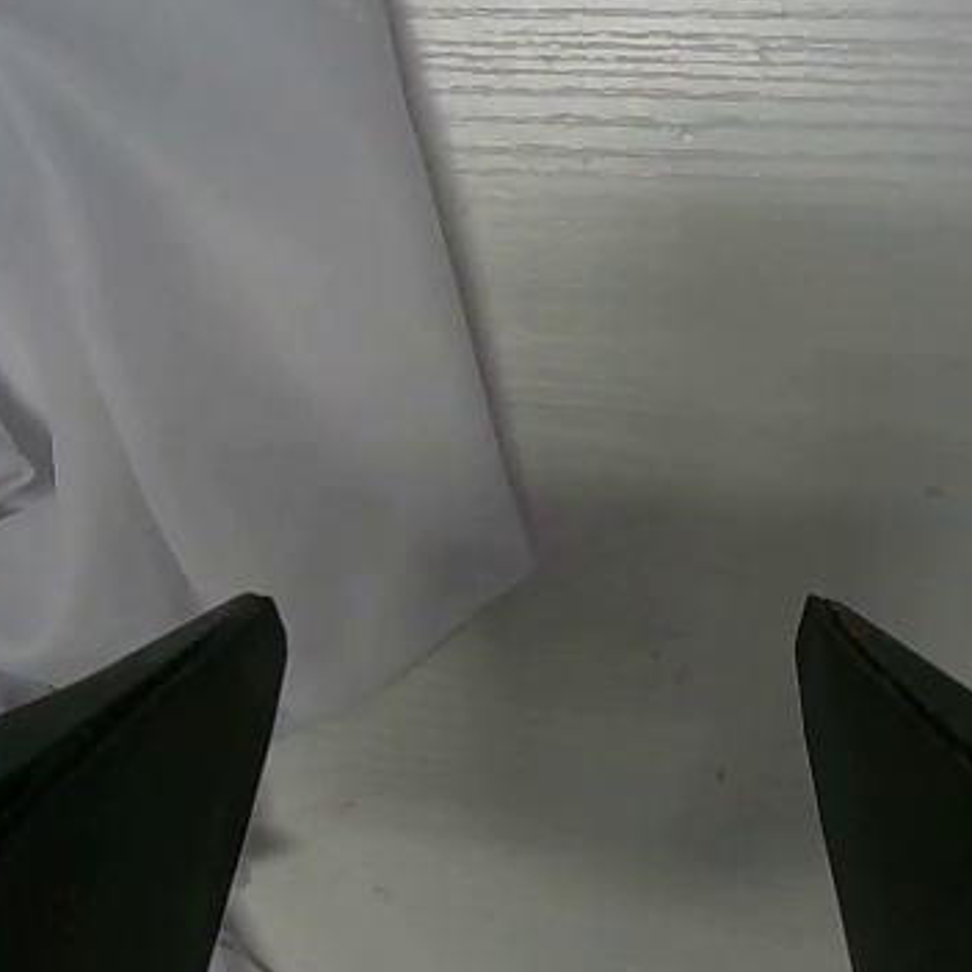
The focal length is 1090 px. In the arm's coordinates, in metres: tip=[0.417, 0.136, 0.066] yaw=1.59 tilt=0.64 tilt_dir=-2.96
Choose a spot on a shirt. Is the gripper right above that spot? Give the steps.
Shirt: at (59, 263)
Spot straight below the gripper: (582, 524)
Offset right in the image ≈ -0.094 m
Offset up in the image ≈ 0.046 m
Image right, in the arm's axes = (cos(yaw), sin(yaw)) = (cos(1.59), sin(1.59)) = (-0.019, 1.000)
Image up, in the arm's axes = (-sin(yaw), cos(yaw)) = (-1.000, -0.019)
Move = offset right × image right + offset up × image up = -0.094 × (-0.019, 1.000) + 0.046 × (-1.000, -0.019) = (-0.044, -0.095) m
New position = tip + move = (0.417, 0.136) + (-0.044, -0.095) = (0.373, 0.041) m
Distance to move = √((-0.044)² + (-0.095)²) = 0.105 m
Lined up (within 0.02 m)? 0.105 ≥ 0.02, so no
